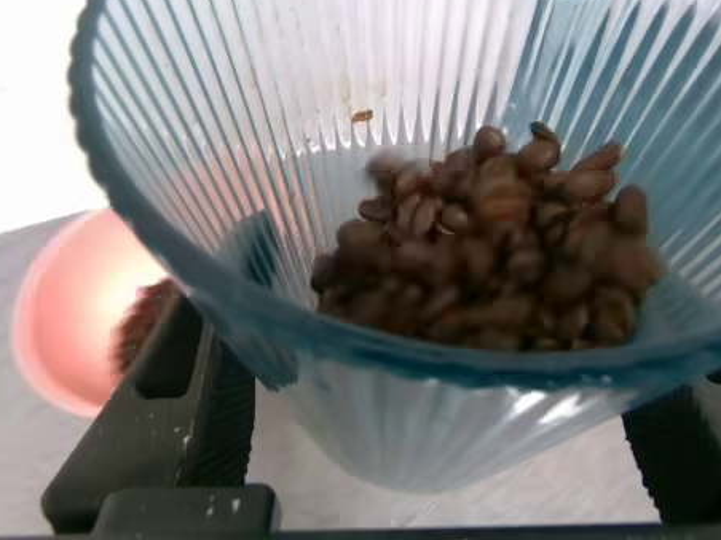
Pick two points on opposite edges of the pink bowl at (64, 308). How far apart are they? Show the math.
Real size ≈ 6.3 cm
Opposite edges: (24, 279), (118, 324)
Size in the image = √((118 - 24)² + (324 - 279)²) = 104 px
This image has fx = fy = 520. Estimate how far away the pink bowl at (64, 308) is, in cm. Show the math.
Depth = focal length · real size / size in the image = 520 · 6.3 / 104 = 31.5 cm
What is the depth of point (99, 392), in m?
0.294
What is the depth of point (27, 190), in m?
0.399
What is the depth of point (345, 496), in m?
0.311
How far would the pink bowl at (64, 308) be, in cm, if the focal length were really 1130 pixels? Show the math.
Depth = focal length · real size / size in the image = 1130 · 6.3 / 104 = 68.5 cm
